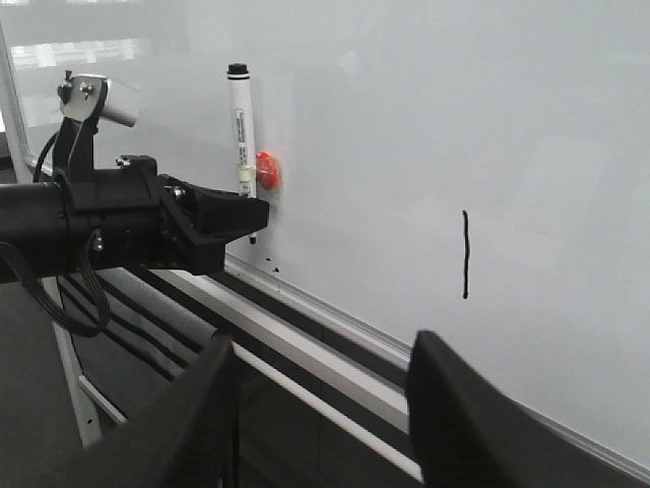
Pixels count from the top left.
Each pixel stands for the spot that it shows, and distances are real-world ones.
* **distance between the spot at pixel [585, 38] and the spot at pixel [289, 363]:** 0.348 m
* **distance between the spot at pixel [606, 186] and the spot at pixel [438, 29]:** 0.116 m
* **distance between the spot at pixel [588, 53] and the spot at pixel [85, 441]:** 1.245 m
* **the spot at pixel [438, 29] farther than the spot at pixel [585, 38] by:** 0.042 m
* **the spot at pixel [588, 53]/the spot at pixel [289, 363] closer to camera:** the spot at pixel [588, 53]
